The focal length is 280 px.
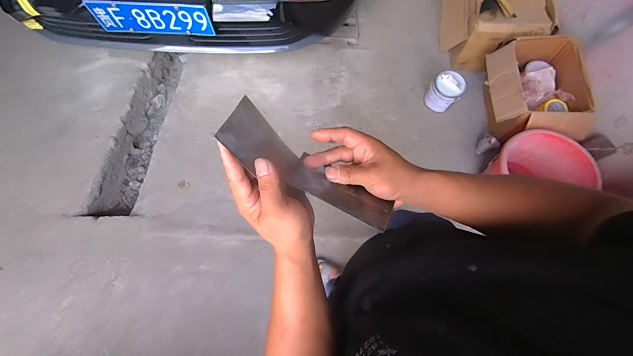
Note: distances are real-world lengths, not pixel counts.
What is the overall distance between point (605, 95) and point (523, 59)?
15.15 inches

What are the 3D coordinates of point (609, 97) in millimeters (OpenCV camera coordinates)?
(1334, -366, 1269)

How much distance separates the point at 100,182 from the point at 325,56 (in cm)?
143.7

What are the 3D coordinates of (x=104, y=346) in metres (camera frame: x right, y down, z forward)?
(-0.918, 0.729, 1.207)

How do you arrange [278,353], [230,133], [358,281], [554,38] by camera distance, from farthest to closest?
[554,38], [358,281], [278,353], [230,133]

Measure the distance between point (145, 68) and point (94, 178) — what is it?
71.9 centimetres

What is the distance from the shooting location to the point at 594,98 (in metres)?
1.297

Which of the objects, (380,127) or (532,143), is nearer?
(532,143)

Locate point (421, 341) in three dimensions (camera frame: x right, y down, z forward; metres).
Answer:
(0.086, 0.133, 0.228)

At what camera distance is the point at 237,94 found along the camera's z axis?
155.3cm

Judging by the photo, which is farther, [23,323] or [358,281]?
[23,323]

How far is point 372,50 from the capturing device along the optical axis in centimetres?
172.1

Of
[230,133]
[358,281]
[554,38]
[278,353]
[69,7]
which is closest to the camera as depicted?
[230,133]

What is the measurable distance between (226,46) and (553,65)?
5.186 feet

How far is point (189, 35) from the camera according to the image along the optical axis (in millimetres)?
1191

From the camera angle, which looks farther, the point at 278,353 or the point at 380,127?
the point at 380,127

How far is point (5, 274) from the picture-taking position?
4.079 feet

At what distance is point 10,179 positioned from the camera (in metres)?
1.393

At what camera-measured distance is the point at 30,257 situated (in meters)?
1.280

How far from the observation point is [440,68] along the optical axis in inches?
71.02

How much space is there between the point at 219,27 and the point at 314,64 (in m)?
0.649

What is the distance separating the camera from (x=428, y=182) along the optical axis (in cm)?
34.0

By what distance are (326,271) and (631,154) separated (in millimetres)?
1306
